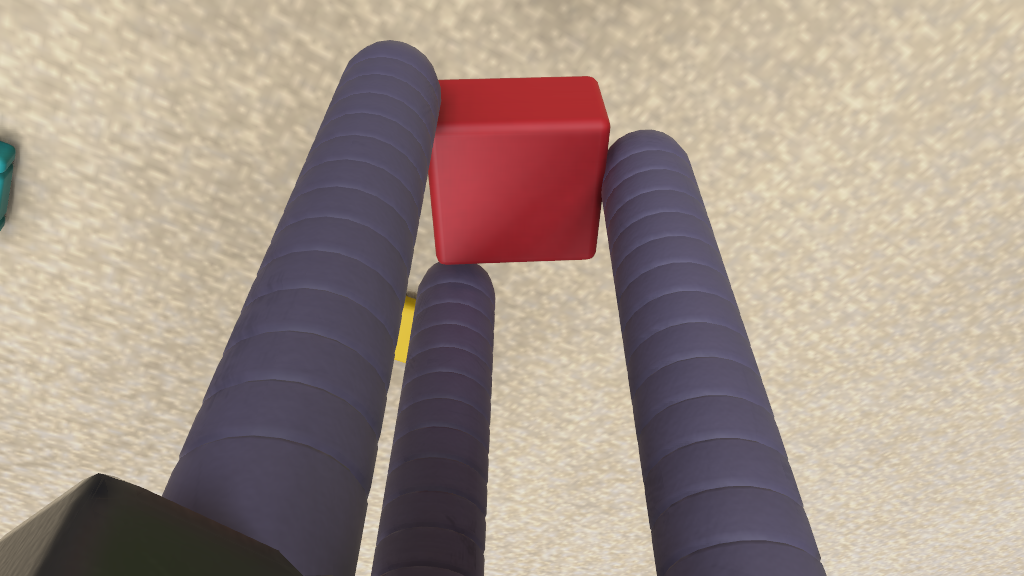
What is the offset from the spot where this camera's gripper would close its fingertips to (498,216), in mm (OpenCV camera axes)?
(0, 10, -10)

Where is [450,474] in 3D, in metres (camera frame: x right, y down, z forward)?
(-0.010, 0.029, 0.109)

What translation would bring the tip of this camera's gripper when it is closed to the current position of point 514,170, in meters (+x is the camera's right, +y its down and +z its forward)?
(0.003, 0.002, -0.017)

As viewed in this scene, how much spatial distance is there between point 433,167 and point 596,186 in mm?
30

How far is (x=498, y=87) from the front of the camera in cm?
12.5

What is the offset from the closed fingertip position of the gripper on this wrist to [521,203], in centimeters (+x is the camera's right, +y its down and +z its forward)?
(0.4, 0.8, -1.1)

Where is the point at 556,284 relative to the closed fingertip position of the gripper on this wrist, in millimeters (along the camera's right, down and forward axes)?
(19, 22, 112)

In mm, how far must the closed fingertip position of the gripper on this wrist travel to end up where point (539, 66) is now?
66

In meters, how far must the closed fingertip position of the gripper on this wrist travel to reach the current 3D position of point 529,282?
0.11

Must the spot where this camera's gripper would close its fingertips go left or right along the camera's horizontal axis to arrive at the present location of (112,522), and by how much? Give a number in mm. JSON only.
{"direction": "left", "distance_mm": 22}

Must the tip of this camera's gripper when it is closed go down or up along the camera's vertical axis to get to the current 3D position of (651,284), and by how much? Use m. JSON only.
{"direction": "down", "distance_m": 0.023}

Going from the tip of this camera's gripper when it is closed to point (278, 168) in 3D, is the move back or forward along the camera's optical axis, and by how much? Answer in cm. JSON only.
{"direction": "forward", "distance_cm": 7.1}

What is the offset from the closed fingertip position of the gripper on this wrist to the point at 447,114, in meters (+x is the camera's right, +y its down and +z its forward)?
(-0.009, -0.006, -0.020)

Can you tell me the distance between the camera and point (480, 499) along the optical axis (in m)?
0.11

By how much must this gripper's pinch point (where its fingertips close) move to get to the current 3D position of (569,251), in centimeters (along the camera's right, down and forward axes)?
(1.4, 1.6, -0.3)

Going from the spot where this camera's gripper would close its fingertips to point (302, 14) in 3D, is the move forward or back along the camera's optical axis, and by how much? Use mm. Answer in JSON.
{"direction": "forward", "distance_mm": 39}

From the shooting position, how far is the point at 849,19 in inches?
7.40

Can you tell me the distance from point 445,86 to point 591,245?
1.60 inches

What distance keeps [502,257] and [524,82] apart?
0.03m

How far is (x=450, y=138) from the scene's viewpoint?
117mm
